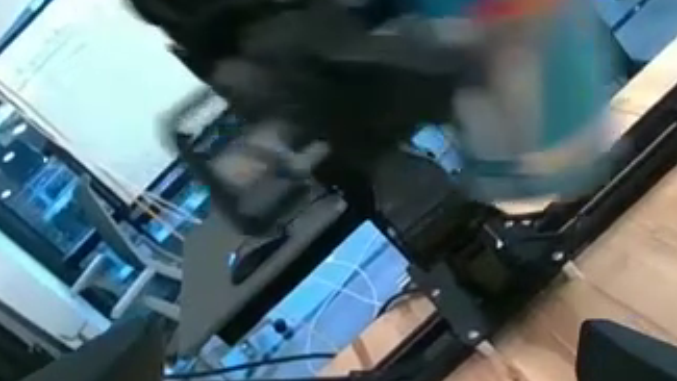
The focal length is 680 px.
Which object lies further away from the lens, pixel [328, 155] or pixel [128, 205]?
Farther: pixel [128, 205]

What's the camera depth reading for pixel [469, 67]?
Roughly 193mm from the viewpoint.

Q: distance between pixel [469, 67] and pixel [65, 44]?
3266mm

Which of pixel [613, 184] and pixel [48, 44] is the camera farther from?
Pixel [48, 44], by depth.

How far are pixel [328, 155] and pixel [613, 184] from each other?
About 495mm.

